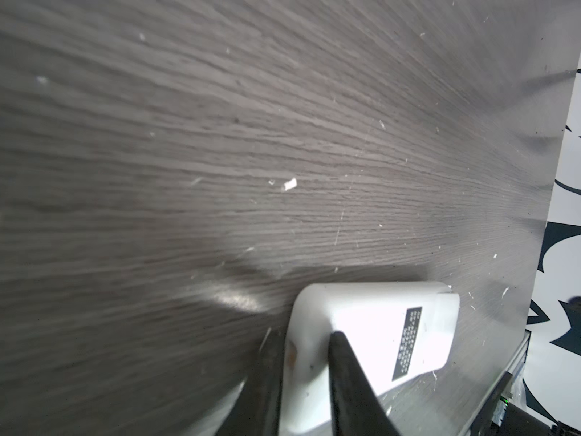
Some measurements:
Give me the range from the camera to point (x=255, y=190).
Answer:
about 8.4 centimetres
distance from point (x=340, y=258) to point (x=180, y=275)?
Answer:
about 6.9 centimetres
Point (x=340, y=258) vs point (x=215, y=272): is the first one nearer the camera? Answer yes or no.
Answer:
no
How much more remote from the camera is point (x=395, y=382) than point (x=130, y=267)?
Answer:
about 5.7 centimetres
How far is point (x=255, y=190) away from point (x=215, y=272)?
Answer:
about 2.8 centimetres
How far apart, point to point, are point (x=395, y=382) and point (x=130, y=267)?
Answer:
about 12.9 centimetres
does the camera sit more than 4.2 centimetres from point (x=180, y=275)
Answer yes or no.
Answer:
yes
